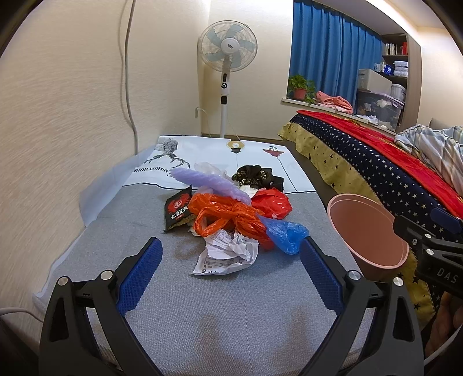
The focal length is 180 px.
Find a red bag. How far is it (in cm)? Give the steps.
Location: (272, 202)
Endpoints: (257, 190), (286, 216)
Span in the image = √((286 − 257)² + (216 − 190)²) = 39 px
Actual span ≈ 7.4 cm
Distance from the camera = focal length × actual span ÷ span in the image = 180 × 7.4 ÷ 39 = 34.2 cm
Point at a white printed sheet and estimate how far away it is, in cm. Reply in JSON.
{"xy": [219, 156], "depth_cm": 54.4}
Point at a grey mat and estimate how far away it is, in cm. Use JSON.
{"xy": [202, 304], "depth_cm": 17.5}
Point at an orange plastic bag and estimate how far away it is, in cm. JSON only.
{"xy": [229, 217], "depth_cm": 24.2}
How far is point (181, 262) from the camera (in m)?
0.225
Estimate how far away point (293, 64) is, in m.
1.764
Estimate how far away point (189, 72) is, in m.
0.886
